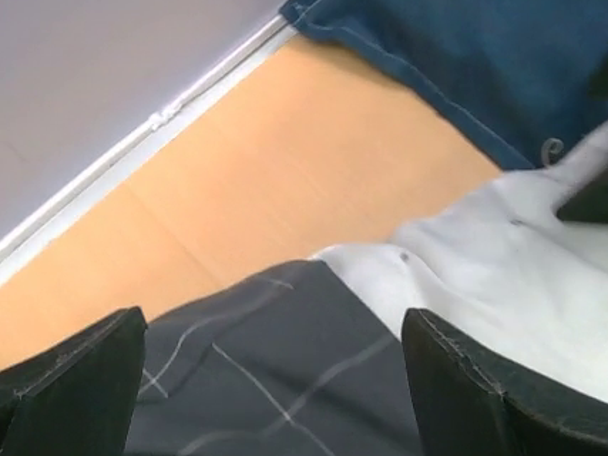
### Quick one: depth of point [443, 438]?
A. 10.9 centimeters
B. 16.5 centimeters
A

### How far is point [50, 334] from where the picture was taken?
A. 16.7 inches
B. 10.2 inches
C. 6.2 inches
A

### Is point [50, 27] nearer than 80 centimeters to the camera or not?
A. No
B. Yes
B

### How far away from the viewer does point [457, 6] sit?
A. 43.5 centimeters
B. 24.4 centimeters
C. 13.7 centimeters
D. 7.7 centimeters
A

